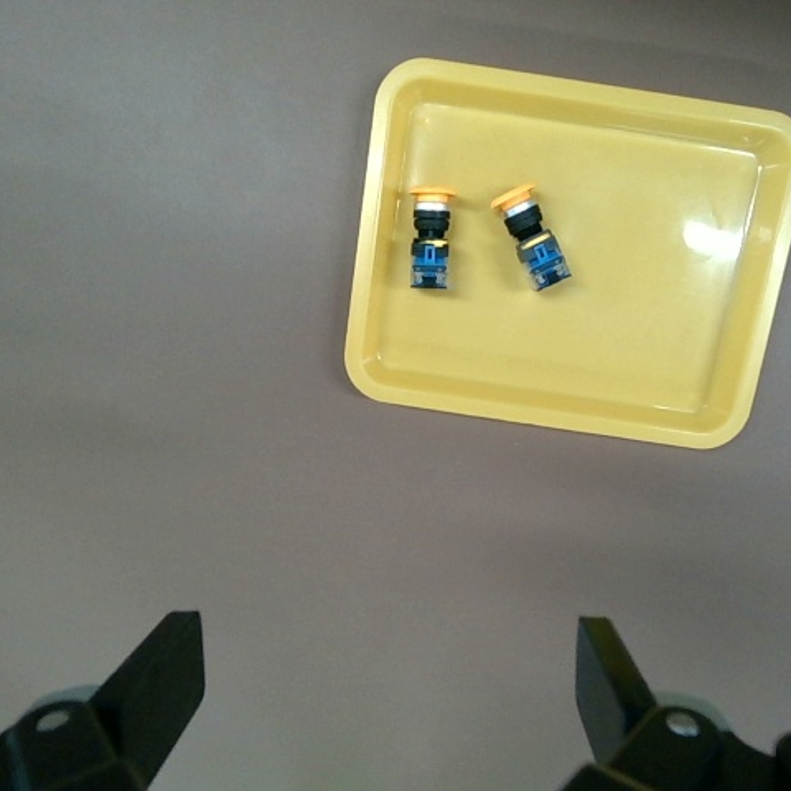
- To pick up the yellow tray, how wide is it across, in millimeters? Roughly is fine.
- Approx. 331 mm.
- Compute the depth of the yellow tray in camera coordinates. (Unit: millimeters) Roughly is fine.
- Approx. 511 mm.
